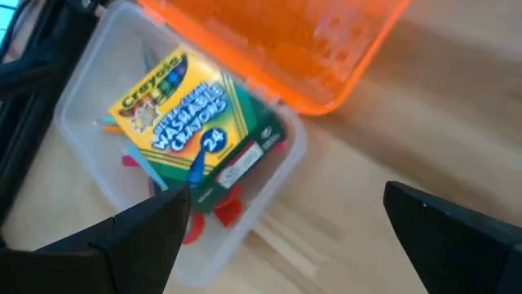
Distance of the orange basket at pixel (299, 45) from the lens? Give it in inches.
Answer:
7.5 in
Where is the orange basket left-right relative to the gripper fingers, and how far? Give it in inches.
Answer:
Right by 0.6 in
I need to center on the yellow-green crayon box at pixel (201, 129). Shift left or right?
Answer:
Left
Would you say the end effector should go up or down, in its camera view, to point directly at the yellow-green crayon box?
Answer:
Up
Vertical offset of the orange basket w.r.t. gripper axis, tool frame. Give it in inches.
Answer:
Up by 2.3 in
